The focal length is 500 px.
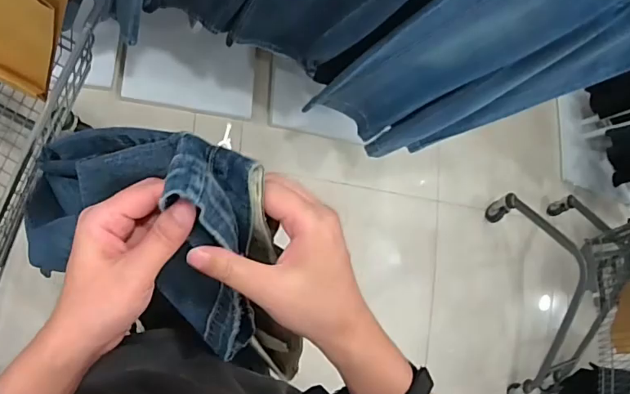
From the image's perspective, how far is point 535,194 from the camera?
245.0 cm

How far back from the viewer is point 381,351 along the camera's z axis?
13.20 inches

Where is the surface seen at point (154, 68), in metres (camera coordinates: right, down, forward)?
(-0.474, -0.391, 1.425)

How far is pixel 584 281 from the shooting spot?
1.768 metres

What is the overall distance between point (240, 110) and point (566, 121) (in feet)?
6.741

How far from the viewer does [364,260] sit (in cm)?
169.1

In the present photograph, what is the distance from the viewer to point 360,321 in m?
0.324

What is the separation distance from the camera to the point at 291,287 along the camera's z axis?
12.15 inches

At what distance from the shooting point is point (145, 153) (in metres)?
0.315

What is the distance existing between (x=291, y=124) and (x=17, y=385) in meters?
1.389

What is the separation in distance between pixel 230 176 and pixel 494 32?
31.46 inches

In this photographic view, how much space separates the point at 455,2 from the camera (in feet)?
2.828

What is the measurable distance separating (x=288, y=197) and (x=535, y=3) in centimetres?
73.7

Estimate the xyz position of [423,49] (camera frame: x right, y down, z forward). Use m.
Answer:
(0.241, -0.304, 1.016)

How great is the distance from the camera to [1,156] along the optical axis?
777 mm

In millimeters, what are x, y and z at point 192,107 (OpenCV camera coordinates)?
(-352, -263, 1419)
